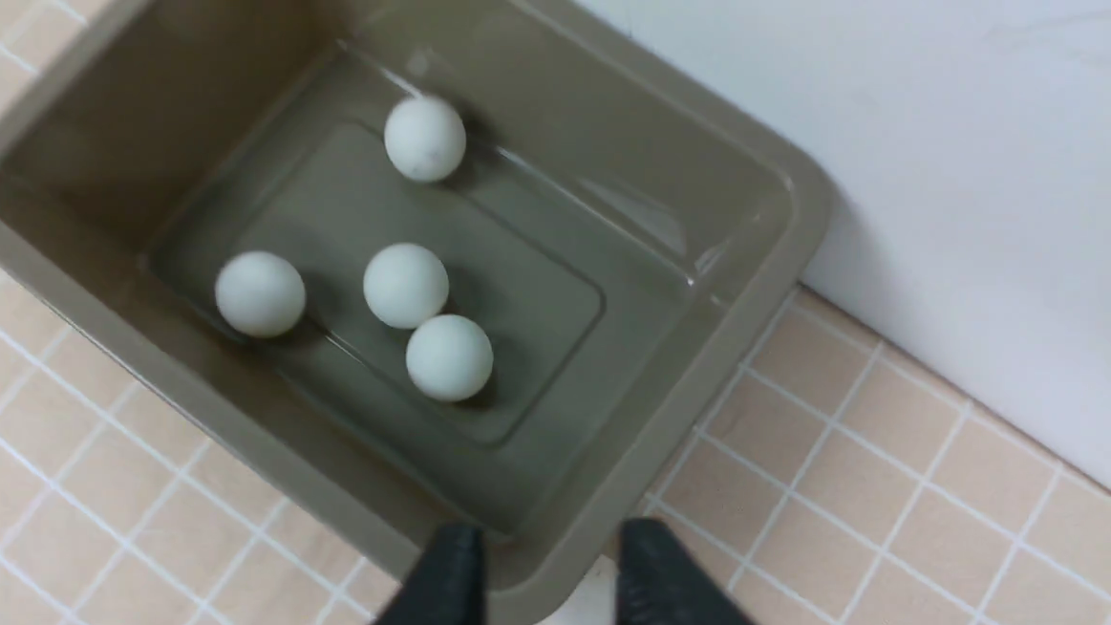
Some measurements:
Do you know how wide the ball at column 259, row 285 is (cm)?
Approximately 4.1 cm.
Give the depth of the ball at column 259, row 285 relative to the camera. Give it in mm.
I'd say 391 mm.
